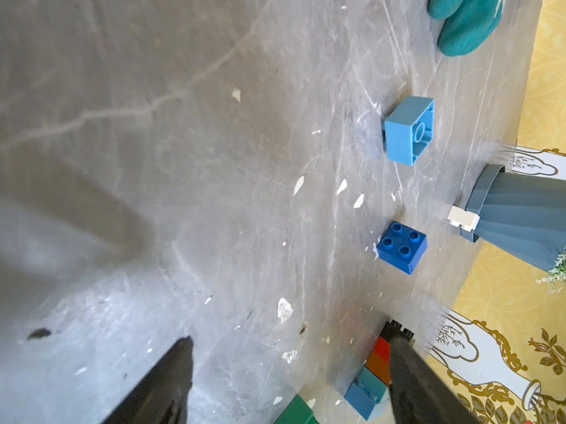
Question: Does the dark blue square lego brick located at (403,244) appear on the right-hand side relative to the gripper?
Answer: yes

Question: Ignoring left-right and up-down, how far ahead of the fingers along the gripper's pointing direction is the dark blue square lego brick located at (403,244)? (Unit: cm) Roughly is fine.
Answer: 14 cm ahead.

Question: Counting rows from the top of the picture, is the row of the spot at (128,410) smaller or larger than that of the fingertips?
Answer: The row number is larger for the spot at (128,410).

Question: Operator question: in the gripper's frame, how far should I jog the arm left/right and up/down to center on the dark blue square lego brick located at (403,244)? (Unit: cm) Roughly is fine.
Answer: Move the gripper 10 cm to the right and 6 cm down.

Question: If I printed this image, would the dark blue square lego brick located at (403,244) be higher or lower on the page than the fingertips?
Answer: The dark blue square lego brick located at (403,244) is higher in the image.

